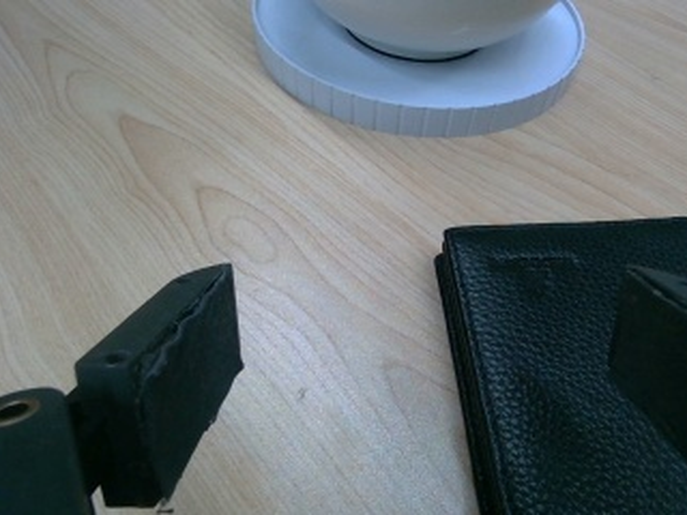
> In this photo, does the surface at column 404, row 471 lie less than 20 centimeters from the point the shot was taken from?
Options: No | Yes
Yes
> please estimate depth for the surface at column 74, row 95
Options: 21.2 centimeters | 43.2 centimeters
21.2 centimeters
> Depth to the surface at column 550, row 35, please.
Options: 38.8 centimeters | 22.3 centimeters | 67.8 centimeters | 12.8 centimeters
22.3 centimeters
> What is the depth value of the surface at column 587, row 56?
Options: 23.7 centimeters | 10.9 centimeters
23.7 centimeters
> Checking: how far is the surface at column 441, row 473 from my camera right now?
Options: 4.1 centimeters | 8.5 centimeters | 12.2 centimeters | 5.9 centimeters
12.2 centimeters
> Tell me the distance from the viewpoint to the surface at column 632, row 189.
Options: 18.1 centimeters | 38.5 centimeters
18.1 centimeters
> Check whether the distance from the camera to the surface at column 535, row 295 is below 27 centimeters.
Options: No | Yes
Yes
